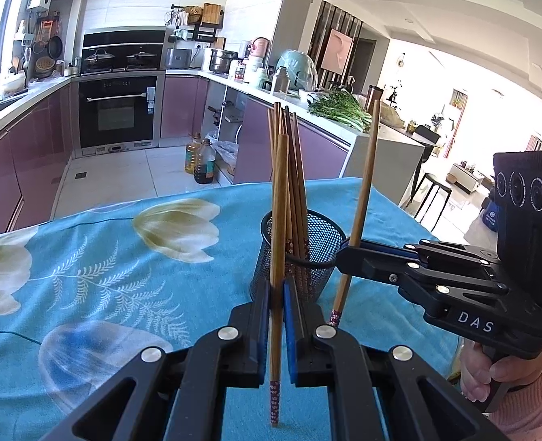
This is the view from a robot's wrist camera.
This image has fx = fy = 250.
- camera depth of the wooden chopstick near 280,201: 12.3 cm
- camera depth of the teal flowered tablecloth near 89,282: 22.4 cm
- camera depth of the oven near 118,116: 182.2 cm
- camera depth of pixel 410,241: 44.5 cm
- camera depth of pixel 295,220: 26.3 cm
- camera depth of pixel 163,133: 217.8 cm
